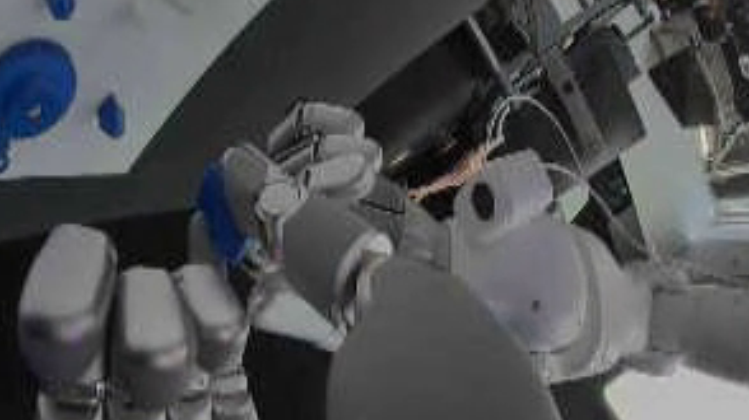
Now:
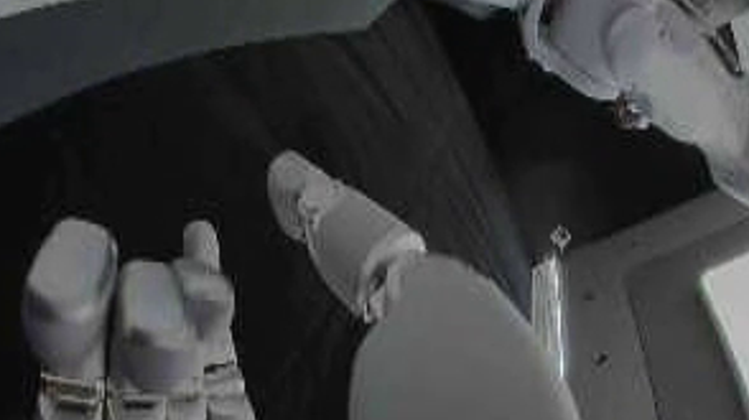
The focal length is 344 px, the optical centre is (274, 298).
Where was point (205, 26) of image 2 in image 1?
[25, 214]
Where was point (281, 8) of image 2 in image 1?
[126, 191]
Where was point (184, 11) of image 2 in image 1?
out of view
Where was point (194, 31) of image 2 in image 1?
[13, 219]
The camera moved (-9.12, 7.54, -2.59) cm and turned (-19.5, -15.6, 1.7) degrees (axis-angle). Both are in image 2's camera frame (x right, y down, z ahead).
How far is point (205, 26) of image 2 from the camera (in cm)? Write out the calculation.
Match in image 1: (25, 214)
Lens distortion: too large to triangulate
Estimated depth: about 32.1 cm
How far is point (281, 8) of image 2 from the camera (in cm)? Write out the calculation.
Match in image 1: (126, 191)
Lens distortion: too large to triangulate
Estimated depth: about 39.5 cm
